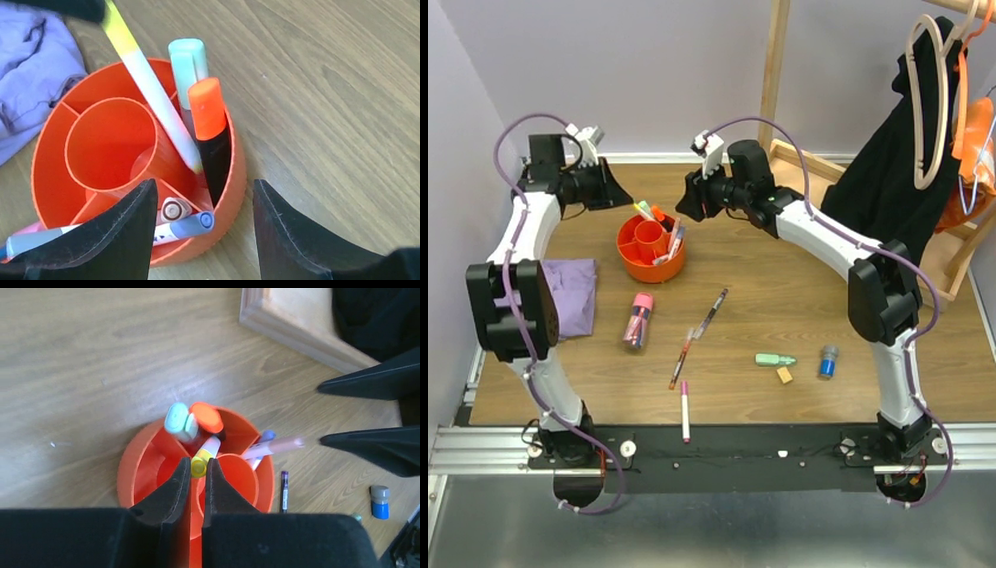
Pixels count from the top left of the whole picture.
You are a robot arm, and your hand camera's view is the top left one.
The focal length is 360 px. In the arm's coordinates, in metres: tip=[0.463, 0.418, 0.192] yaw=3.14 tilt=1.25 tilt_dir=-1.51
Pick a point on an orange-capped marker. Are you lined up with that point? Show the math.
Orange-capped marker: at (207, 107)
Going straight down, the gripper lands at: (249, 235)
Error right in the picture ≈ -0.009 m
Error up in the picture ≈ 0.063 m
Picture right, in the arm's axes = (cos(yaw), sin(yaw)) = (cos(3.14), sin(3.14)) = (-1.000, 0.002)
Picture up, in the arm's axes = (-sin(yaw), cos(yaw)) = (-0.002, -1.000)
Move = error right × picture right + error up × picture up = -0.009 × (-1.000, 0.002) + 0.063 × (-0.002, -1.000) = (0.009, -0.063) m
Goal = tip + move = (0.463, 0.418) + (0.009, -0.063) = (0.472, 0.355) m
Length of the move = √(0.009² + (-0.063)²) = 0.064 m
Lined up (within 0.02 m)? 0.064 ≥ 0.02, so no
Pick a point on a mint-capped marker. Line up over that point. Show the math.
Mint-capped marker: at (188, 66)
Going straight down, the gripper lands at: (249, 235)
Error right in the picture ≈ -0.020 m
Error up in the picture ≈ 0.090 m
Picture right, in the arm's axes = (cos(yaw), sin(yaw)) = (cos(3.14), sin(3.14)) = (-1.000, 0.002)
Picture up, in the arm's axes = (-sin(yaw), cos(yaw)) = (-0.002, -1.000)
Move = error right × picture right + error up × picture up = -0.020 × (-1.000, 0.002) + 0.090 × (-0.002, -1.000) = (0.020, -0.090) m
Goal = tip + move = (0.463, 0.418) + (0.020, -0.090) = (0.483, 0.328) m
Length of the move = √(0.020² + (-0.090)²) = 0.092 m
Lined up before moving (within 0.02 m)? 0.092 ≥ 0.02, so no
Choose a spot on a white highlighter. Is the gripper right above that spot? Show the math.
White highlighter: at (152, 98)
Going straight down, the gripper lands at: (249, 235)
Error right in the picture ≈ -0.040 m
Error up in the picture ≈ 0.066 m
Picture right, in the arm's axes = (cos(yaw), sin(yaw)) = (cos(3.14), sin(3.14)) = (-1.000, 0.002)
Picture up, in the arm's axes = (-sin(yaw), cos(yaw)) = (-0.002, -1.000)
Move = error right × picture right + error up × picture up = -0.040 × (-1.000, 0.002) + 0.066 × (-0.002, -1.000) = (0.040, -0.066) m
Goal = tip + move = (0.463, 0.418) + (0.040, -0.066) = (0.503, 0.352) m
Length of the move = √(0.040² + (-0.066)²) = 0.077 m
Lined up (within 0.02 m)? 0.077 ≥ 0.02, so no
